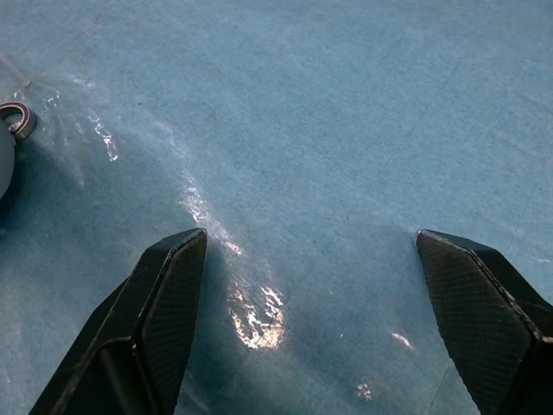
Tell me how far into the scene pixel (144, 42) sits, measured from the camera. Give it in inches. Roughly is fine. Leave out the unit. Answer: 6
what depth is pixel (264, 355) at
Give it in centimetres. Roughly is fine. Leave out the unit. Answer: 10
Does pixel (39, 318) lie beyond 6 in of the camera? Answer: Nope.
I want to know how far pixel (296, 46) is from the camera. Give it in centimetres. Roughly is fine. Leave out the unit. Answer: 15
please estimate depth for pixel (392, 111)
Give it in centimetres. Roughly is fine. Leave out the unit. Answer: 14
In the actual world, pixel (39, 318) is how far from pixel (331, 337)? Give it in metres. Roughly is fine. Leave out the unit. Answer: 0.09
